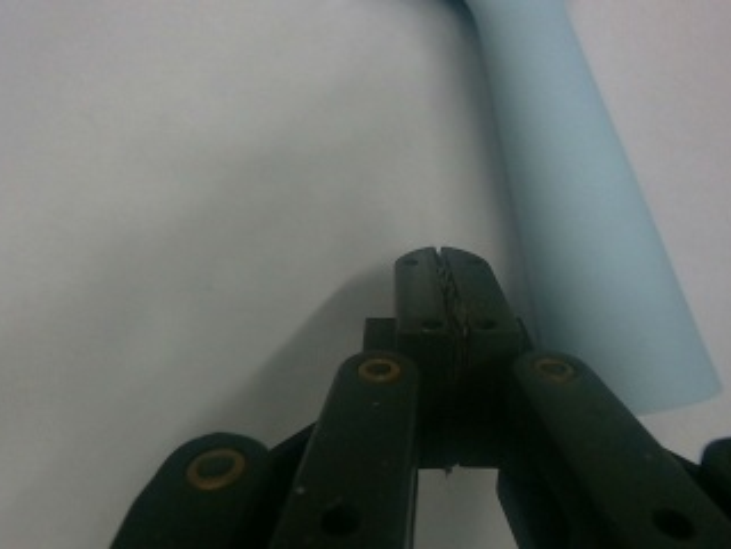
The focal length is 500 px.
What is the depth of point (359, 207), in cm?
12.8
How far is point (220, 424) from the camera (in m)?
0.117
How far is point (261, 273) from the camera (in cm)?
12.4
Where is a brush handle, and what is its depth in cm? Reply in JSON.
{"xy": [613, 316], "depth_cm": 9.7}
